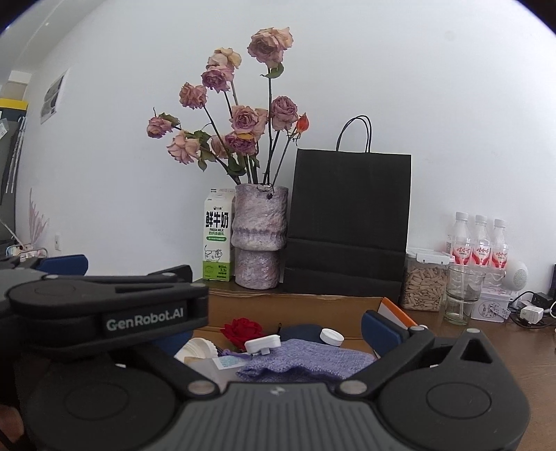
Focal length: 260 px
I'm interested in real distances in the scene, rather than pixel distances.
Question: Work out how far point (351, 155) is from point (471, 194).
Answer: About 33.7 centimeters.

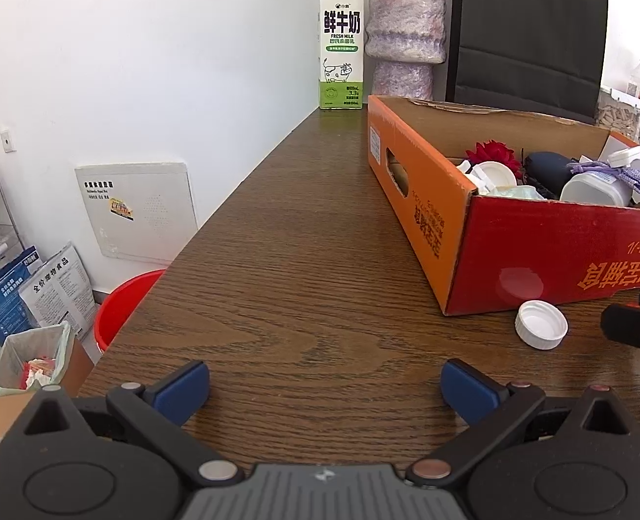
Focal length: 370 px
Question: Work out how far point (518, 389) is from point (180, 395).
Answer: About 10.8 centimeters.

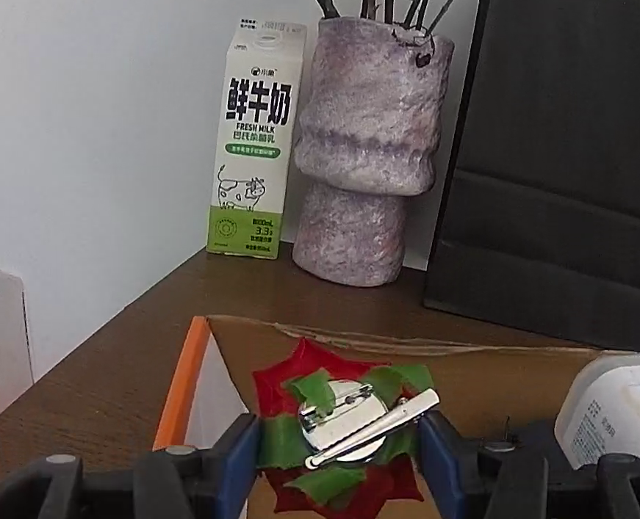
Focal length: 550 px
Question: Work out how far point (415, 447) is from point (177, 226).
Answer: About 56.7 centimeters.

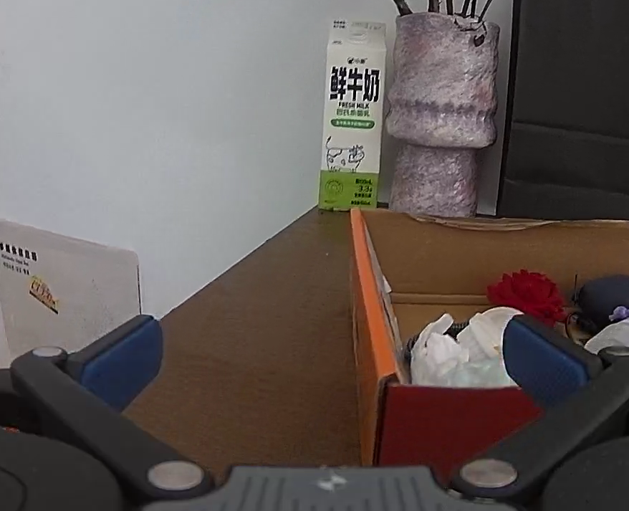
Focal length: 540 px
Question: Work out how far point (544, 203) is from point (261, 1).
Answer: About 48.0 centimeters.

